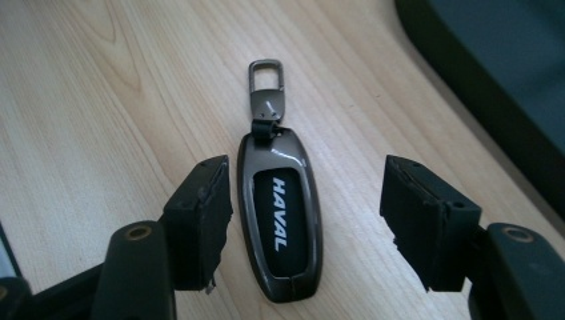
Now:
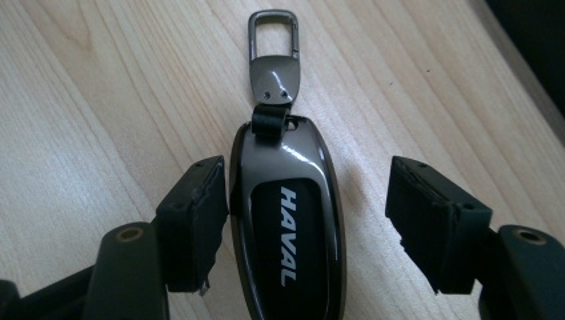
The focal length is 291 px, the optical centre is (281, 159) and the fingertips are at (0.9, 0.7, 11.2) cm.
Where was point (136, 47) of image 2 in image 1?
[171, 88]
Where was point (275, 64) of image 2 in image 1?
[267, 95]
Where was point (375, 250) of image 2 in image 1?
[346, 226]
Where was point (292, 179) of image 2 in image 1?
[280, 169]
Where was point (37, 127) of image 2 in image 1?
[102, 143]
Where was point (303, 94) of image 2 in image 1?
[288, 115]
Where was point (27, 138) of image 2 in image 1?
[94, 151]
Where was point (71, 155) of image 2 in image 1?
[123, 162]
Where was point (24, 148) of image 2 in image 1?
[92, 158]
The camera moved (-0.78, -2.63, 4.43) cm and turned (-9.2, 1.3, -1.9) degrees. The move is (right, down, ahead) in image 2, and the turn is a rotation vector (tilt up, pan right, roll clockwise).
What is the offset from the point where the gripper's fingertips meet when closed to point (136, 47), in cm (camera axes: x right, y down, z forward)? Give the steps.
Match in image 1: (171, 88)
Lens distortion: small
With the camera's turn undone = (171, 88) rotated by (9.2, -1.3, 1.9) degrees = (160, 31)
Shift in x = 160 − 136 = 24 px
Pixels from centre = 160 − 281 = -121 px
Depth = (focal length × move right − pixels from centre × move ahead) ÷ shift = (291 × (-0.78) − (-121) × 4.43) ÷ 24 = (-226.98 − (-536.03)) ÷ 24 = 309.05 ÷ 24 = 12.9 cm
Right of the camera = (x − centre x) × depth ÷ focal length = (136 − 281) × 12.9 ÷ 291 = -6.4 cm
Down from the camera = (y − centre y) × depth ÷ focal length = (47 − 159) × 12.9 ÷ 291 = -5.0 cm
From the fingertips = (right, down, depth) − fingertips = (-6.4, -5.0, 12.9) − (0.9, 0.7, 11.2) = (-7.3, -5.7, 1.7) cm
Between the fingers? no
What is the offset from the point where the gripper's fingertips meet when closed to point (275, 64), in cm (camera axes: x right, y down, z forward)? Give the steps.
Match in image 1: (267, 95)
Lens distortion: small
With the camera's turn undone = (267, 95) rotated by (9.2, -1.3, 1.9) degrees = (263, 43)
Shift in y = 43 − 64 = -21 px
Pixels from centre = 43 − 159 = -116 px
Depth = (focal length × move down − pixels from centre × move ahead) ÷ shift = (291 × (-2.63) − (-116) × 4.43) ÷ (-21) = (-765.33 − (-513.88)) ÷ (-21) = -251.45 ÷ (-21) = 12.0 cm
Right of the camera = (x − centre x) × depth ÷ focal length = (275 − 281) × 12.0 ÷ 291 = -0.2 cm
Down from the camera = (y − centre y) × depth ÷ focal length = (64 − 159) × 12.0 ÷ 291 = -3.9 cm
From the fingertips = (right, down, depth) − fingertips = (-0.2, -3.9, 12.0) − (0.9, 0.7, 11.2) = (-1.1, -4.6, 0.8) cm
Between the fingers? no
